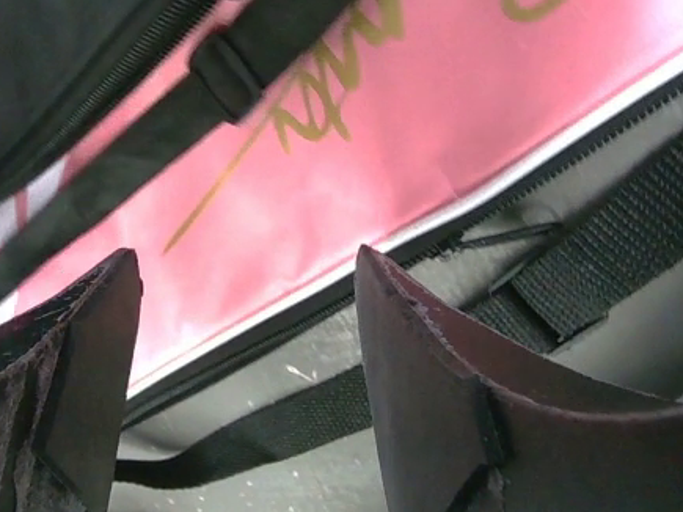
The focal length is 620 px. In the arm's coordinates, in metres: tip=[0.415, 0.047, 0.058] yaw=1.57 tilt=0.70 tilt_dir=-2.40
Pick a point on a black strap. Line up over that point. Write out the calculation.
Black strap: at (611, 252)
Spot straight below the gripper: (303, 216)
Gap right in the picture ≈ 0.076 m
Gap up in the picture ≈ 0.006 m (measured parallel to the ground, though from here the point appears below the landing spot)
Picture right, in the arm's axes = (cos(yaw), sin(yaw)) = (cos(1.57), sin(1.57)) = (0.001, 1.000)
Picture up, in the arm's axes = (-sin(yaw), cos(yaw)) = (-1.000, 0.001)
Move = gap right · picture right + gap up · picture up = 0.076 · (0.001, 1.000) + 0.006 · (-1.000, 0.001) = (-0.006, 0.076) m
Target = tip + move = (0.415, 0.047) + (-0.006, 0.076) = (0.409, 0.123) m
Distance to move = √((-0.006)² + 0.076²) = 0.076 m
Lined up before the move (within 0.02 m)? 0.076 ≥ 0.02, so no
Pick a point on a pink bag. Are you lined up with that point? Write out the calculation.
Pink bag: at (517, 32)
Spot straight below the gripper: (303, 216)
Gap right in the picture ≈ 0.049 m
Gap up in the picture ≈ 0.055 m
Picture right, in the arm's axes = (cos(yaw), sin(yaw)) = (cos(1.57), sin(1.57)) = (0.001, 1.000)
Picture up, in the arm's axes = (-sin(yaw), cos(yaw)) = (-1.000, 0.001)
Move = gap right · picture right + gap up · picture up = 0.049 · (0.001, 1.000) + 0.055 · (-1.000, 0.001) = (-0.055, 0.049) m
Target = tip + move = (0.415, 0.047) + (-0.055, 0.049) = (0.360, 0.096) m
Distance to move = √((-0.055)² + 0.049²) = 0.074 m
Lined up (within 0.02 m)? 0.074 ≥ 0.02, so no
